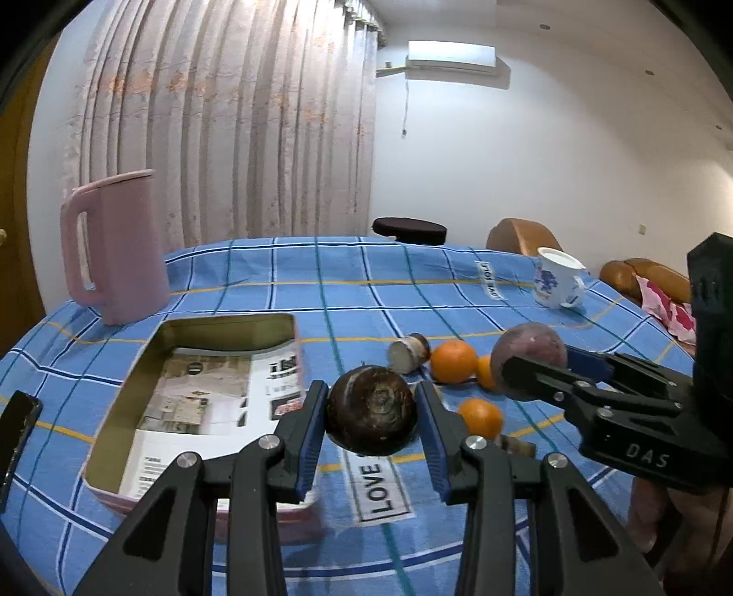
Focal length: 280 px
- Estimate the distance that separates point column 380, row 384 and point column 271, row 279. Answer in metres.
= 0.370
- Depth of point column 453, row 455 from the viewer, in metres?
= 0.073
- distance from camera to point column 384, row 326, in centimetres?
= 35.2
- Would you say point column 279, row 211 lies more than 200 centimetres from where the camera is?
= Nope
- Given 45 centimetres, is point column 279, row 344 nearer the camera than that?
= Yep
